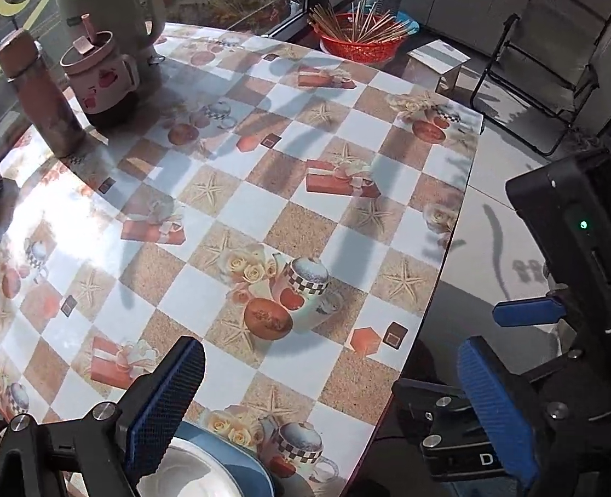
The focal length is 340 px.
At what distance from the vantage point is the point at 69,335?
12.69 inches

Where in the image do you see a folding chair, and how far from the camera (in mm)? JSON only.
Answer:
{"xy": [547, 77], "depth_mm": 1099}

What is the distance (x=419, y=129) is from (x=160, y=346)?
44.3 centimetres

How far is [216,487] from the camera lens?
0.241 m

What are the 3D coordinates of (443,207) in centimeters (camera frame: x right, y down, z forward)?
(17.4, -5.2, 39.9)

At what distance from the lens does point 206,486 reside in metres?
0.245

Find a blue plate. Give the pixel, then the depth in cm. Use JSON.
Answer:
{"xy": [254, 469], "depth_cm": 24.7}

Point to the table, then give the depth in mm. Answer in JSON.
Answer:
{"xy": [284, 181], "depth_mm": 415}

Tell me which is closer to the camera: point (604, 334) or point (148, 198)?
point (604, 334)

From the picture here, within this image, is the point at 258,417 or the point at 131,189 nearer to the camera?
the point at 258,417

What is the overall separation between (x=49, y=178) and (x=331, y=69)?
0.501m

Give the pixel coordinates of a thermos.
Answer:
[40, 93]

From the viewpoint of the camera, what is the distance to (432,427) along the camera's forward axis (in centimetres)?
11.5

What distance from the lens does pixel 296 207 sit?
39.8 centimetres

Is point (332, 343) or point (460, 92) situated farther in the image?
point (460, 92)

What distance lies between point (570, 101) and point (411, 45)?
85.9 cm

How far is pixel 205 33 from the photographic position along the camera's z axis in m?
0.573

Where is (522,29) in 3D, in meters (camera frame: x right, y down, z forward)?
(0.986, -1.026, 1.074)

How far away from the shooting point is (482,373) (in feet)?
0.309

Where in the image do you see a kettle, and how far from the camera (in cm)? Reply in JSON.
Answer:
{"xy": [114, 6], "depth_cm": 36.0}

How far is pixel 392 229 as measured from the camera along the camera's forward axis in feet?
1.271

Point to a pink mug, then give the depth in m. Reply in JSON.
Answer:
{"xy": [101, 77], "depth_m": 0.374}

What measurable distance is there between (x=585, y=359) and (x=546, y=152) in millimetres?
1555
